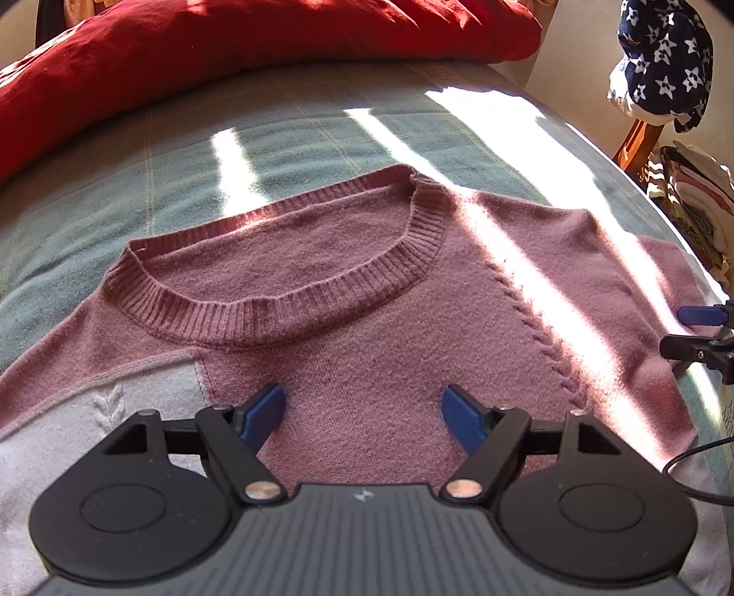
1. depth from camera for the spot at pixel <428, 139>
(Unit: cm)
About 29.9cm.
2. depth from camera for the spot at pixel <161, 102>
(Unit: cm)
About 30.3cm.
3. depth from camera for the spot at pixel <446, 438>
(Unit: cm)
About 14.4cm.
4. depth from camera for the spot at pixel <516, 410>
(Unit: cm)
About 9.7cm.
